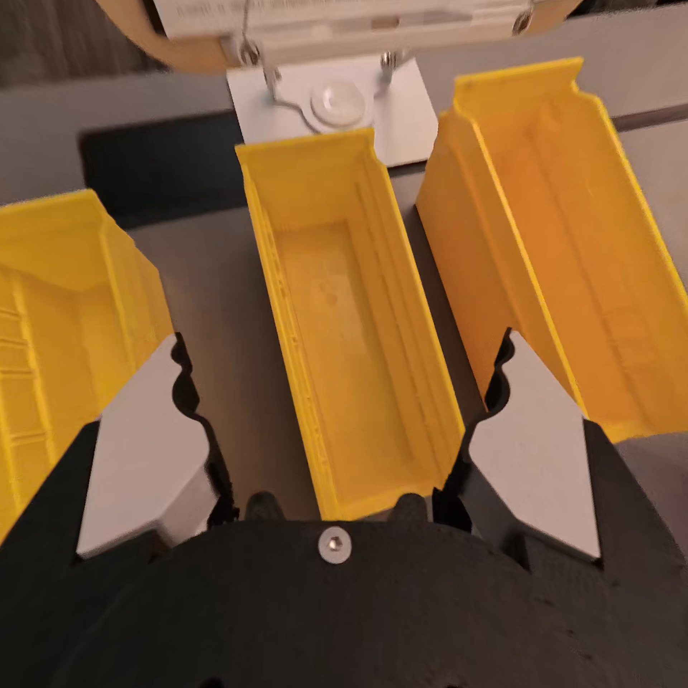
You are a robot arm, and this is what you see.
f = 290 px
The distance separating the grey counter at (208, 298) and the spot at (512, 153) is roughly 33.4 cm.
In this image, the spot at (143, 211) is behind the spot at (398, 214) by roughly 8.6 cm.
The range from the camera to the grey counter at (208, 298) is 29.0 cm.
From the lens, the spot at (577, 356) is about 27.2 cm away.
